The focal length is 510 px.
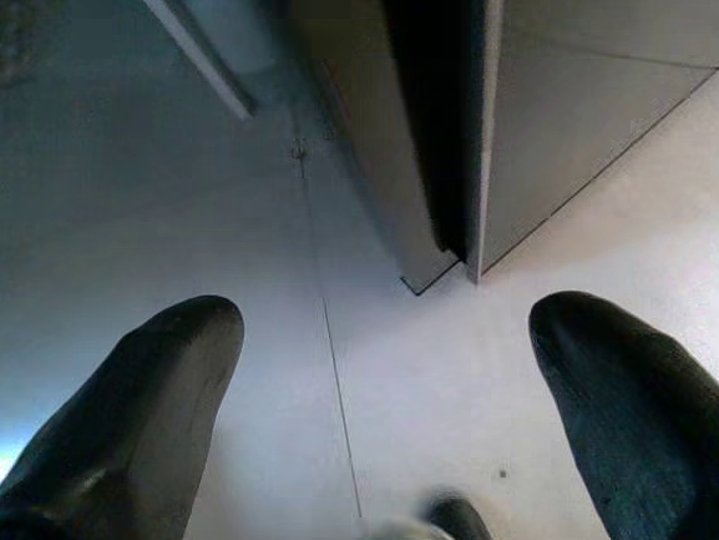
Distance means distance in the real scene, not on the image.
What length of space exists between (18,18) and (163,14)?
63.2cm

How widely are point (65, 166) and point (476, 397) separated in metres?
0.774

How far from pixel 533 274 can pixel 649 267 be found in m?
0.137

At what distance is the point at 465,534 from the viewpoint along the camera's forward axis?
1.785 ft

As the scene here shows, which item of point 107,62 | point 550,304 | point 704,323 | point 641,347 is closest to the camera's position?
point 641,347

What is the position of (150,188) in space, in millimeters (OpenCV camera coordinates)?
(-342, -134, 827)

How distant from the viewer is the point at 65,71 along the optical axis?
92.7cm

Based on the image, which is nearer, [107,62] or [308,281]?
[308,281]

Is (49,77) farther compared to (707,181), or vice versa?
(49,77)

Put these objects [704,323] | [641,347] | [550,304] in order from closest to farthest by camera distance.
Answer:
[641,347]
[550,304]
[704,323]

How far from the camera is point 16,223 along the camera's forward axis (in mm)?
864

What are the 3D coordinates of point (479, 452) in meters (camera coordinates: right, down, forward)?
(0.142, 0.215, 0.603)

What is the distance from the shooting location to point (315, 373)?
66.7 cm

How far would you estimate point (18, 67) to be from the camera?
37.79 inches

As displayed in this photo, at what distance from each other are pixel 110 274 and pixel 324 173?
38.1 centimetres

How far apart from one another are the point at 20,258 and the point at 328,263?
54.5cm

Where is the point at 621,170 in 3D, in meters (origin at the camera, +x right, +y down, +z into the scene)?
(0.339, -0.130, 0.661)

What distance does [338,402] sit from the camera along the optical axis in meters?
0.651

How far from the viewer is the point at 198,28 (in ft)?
1.991

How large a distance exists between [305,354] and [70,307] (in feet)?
1.355

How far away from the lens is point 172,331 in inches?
3.13

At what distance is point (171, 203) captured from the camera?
811 mm

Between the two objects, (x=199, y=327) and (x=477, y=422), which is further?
(x=477, y=422)
